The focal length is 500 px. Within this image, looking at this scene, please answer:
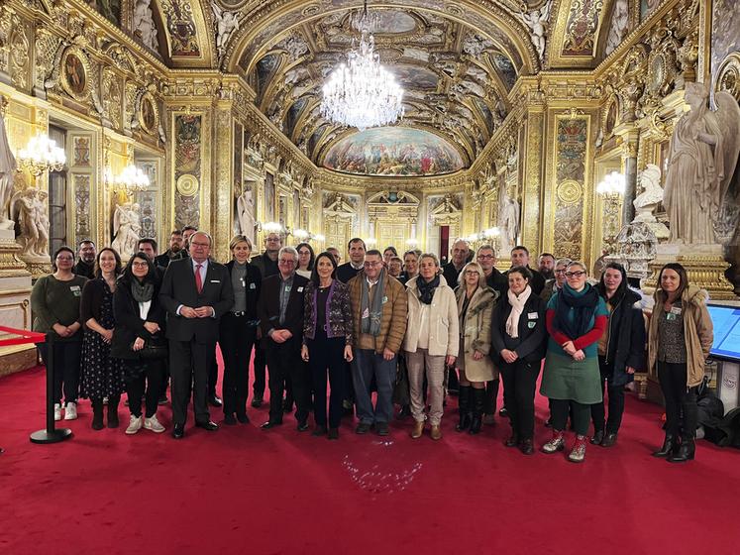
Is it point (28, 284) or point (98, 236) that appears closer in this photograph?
point (28, 284)

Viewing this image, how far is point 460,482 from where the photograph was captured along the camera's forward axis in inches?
150

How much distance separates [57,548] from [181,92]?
1297 cm

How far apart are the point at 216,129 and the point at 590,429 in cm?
1230

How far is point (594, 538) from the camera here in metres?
3.07

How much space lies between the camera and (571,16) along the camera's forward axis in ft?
42.4

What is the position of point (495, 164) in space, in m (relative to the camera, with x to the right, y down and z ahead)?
(5.14, -4.64, 20.38)

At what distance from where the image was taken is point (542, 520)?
10.7ft

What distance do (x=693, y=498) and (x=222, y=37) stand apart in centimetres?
1450

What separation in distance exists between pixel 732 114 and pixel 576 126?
7.79m

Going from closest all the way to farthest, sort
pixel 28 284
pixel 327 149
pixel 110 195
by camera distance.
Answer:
1. pixel 28 284
2. pixel 110 195
3. pixel 327 149

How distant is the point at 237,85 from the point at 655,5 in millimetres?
10180

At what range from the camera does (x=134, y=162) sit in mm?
12484

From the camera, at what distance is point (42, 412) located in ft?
17.2

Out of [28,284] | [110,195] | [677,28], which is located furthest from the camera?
[110,195]

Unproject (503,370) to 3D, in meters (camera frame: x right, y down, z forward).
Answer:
(1.22, 0.85, 4.56)

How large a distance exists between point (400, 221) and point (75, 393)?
27.6 meters

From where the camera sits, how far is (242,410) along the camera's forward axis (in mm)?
5098

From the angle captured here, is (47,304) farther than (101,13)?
No

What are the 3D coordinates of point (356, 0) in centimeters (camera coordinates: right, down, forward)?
(-39, -783, 1409)

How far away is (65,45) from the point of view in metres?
8.94

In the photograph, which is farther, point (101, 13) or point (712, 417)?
point (101, 13)

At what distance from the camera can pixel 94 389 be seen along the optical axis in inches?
183
